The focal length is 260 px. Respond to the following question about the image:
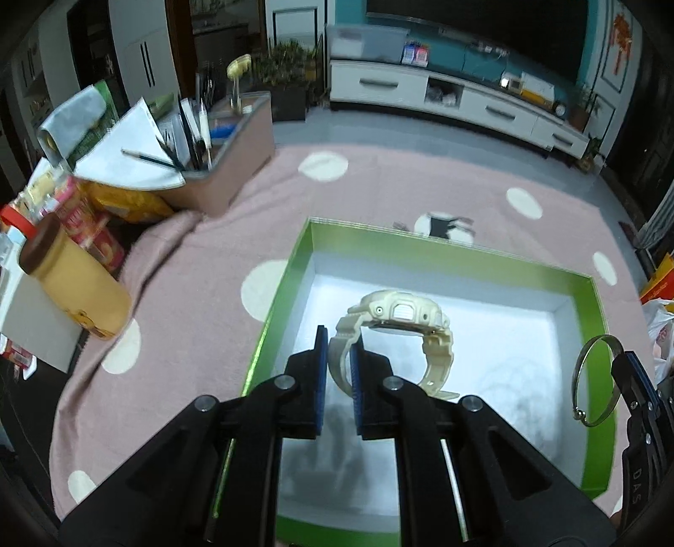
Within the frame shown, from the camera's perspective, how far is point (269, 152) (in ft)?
1.193

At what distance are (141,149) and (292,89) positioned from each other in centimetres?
135.5

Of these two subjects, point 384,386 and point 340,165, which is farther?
point 340,165

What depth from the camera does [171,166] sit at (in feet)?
0.762

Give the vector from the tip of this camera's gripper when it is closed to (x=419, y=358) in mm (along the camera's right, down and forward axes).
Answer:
(68, 41, 66)

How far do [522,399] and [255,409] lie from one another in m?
0.230

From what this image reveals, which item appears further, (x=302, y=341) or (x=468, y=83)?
(x=468, y=83)

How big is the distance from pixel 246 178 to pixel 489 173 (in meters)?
0.384

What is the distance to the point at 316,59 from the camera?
4.290ft

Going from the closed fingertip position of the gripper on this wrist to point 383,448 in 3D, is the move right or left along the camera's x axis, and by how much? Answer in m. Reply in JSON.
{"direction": "right", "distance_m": 0.034}

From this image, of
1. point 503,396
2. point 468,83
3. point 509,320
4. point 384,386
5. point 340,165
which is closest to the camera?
point 384,386

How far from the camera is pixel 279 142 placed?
1260 millimetres

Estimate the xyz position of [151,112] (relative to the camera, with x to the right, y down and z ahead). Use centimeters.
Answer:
(-26.3, -21.8, 24.6)

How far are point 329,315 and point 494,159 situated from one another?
62.00 inches

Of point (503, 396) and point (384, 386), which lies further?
point (503, 396)

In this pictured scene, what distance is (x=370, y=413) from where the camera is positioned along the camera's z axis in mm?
65

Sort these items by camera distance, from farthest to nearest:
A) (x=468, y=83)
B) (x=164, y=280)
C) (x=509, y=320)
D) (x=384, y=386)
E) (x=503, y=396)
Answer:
(x=468, y=83) → (x=164, y=280) → (x=509, y=320) → (x=503, y=396) → (x=384, y=386)

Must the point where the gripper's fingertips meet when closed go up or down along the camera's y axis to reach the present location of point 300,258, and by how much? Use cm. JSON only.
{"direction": "up", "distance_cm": 4.1}

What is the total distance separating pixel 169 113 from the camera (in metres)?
0.293

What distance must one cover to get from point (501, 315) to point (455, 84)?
1.707m

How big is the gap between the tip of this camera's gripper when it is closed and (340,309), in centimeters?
9.2

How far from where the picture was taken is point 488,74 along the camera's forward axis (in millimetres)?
1248

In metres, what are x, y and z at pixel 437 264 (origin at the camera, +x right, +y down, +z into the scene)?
(0.079, -0.002, 0.195)

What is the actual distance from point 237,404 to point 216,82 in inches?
15.34

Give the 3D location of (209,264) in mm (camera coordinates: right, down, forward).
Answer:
(-134, -2, 251)

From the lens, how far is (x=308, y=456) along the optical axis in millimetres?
151

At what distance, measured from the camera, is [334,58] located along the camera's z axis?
1198mm
